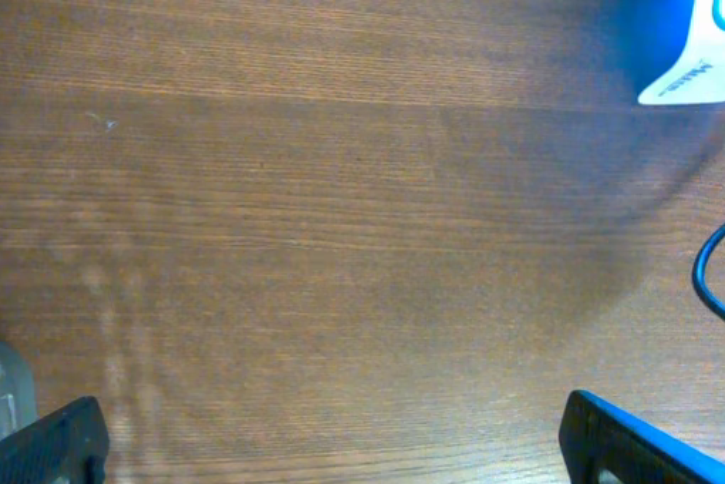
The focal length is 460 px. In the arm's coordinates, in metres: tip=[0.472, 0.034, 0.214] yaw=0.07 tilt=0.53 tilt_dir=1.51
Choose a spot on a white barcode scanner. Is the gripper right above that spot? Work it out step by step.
White barcode scanner: pixel (715, 40)
Spot straight below the gripper: (310, 330)
Offset right in the picture ≈ 0.250 m
Offset up in the picture ≈ 0.184 m
Picture right, in the arm's axes = (cos(yaw), sin(yaw)) = (cos(0.07), sin(0.07)) = (0.998, 0.070)
Picture up, in the arm's axes = (-sin(yaw), cos(yaw)) = (-0.070, 0.998)
Move = offset right × picture right + offset up × picture up = 0.250 × (0.998, 0.070) + 0.184 × (-0.070, 0.998) = (0.237, 0.201) m
Goal = tip + move = (0.472, 0.034) + (0.237, 0.201) = (0.709, 0.235) m
Distance to move = √(0.237² + 0.201²) = 0.311 m
Lined up (within 0.02 m)? 0.311 ≥ 0.02, so no
